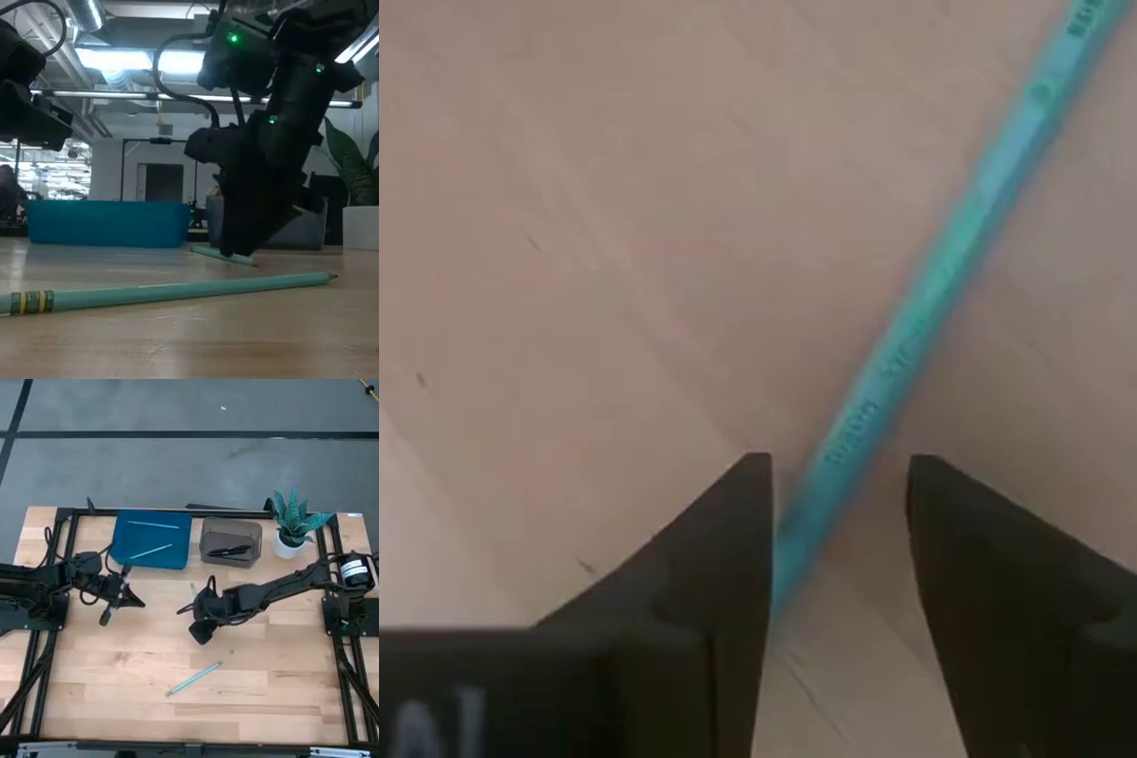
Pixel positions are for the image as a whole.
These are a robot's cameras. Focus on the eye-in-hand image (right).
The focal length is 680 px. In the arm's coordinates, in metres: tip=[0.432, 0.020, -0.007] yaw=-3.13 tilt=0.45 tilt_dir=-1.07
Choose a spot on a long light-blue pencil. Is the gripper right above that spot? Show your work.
Long light-blue pencil: at (958, 243)
Going straight down, the gripper lands at: (854, 489)
Error right in the image ≈ 0.016 m
Error up in the image ≈ 0.039 m
Image right, in the arm's axes = (cos(yaw), sin(yaw)) = (cos(-3.13), sin(-3.13)) = (-1.000, -0.012)
Image up, in the arm's axes = (-sin(yaw), cos(yaw)) = (0.012, -1.000)
Move = error right × image right + error up × image up = 0.016 × (-1.000, -0.012) + 0.039 × (0.012, -1.000) = (-0.016, -0.039) m
Target = tip + move = (0.432, 0.020) + (-0.016, -0.039) = (0.416, -0.019) m
Distance to move = √((-0.016)² + (-0.039)²) = 0.042 m
Lined up (within 0.02 m)? 0.042 ≥ 0.02, so no
